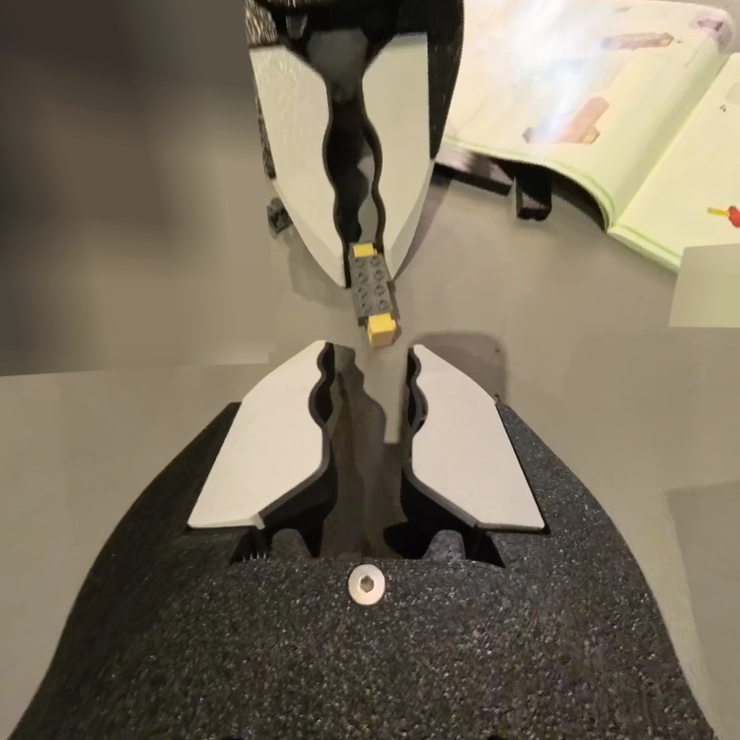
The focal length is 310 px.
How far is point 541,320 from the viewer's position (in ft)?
0.524

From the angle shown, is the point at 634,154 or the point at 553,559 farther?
the point at 634,154

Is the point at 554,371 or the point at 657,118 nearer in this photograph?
the point at 554,371

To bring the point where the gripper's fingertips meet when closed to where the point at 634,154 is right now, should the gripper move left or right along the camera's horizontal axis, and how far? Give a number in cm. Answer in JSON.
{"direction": "right", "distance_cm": 14.6}

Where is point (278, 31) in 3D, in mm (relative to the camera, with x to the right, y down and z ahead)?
(-35, -130, 119)

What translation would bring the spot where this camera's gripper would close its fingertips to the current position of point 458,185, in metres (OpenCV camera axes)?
(0.053, -0.100, 0.041)

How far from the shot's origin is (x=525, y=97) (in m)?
0.193

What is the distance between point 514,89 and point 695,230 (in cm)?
13.6

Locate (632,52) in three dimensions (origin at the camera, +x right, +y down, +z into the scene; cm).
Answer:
(16.2, -19.5, 19.1)

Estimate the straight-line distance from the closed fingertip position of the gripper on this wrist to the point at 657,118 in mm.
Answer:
214

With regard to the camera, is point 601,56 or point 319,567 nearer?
point 319,567

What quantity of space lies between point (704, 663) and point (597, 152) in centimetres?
23.4

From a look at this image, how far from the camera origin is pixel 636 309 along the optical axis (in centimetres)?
16.0

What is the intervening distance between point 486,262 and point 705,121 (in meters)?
0.171

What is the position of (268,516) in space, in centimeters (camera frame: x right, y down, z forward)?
(-2.1, 3.0, 6.3)

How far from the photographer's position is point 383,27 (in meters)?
0.116

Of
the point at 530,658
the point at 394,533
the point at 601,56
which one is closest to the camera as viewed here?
the point at 530,658

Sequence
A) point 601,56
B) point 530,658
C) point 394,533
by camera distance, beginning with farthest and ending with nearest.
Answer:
1. point 601,56
2. point 394,533
3. point 530,658

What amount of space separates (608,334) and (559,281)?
1.42 inches

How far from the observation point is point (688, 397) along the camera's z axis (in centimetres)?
14.7

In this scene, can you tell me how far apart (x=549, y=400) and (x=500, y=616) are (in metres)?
0.124

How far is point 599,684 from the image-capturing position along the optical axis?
0.040 metres

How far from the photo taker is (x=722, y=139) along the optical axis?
0.610 feet

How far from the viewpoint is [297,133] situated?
12.6 cm

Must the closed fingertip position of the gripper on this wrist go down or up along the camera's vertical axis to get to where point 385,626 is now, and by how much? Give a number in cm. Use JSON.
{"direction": "down", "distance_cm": 4.7}

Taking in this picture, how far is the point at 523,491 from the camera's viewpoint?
0.224 feet

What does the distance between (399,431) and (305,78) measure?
0.148 m
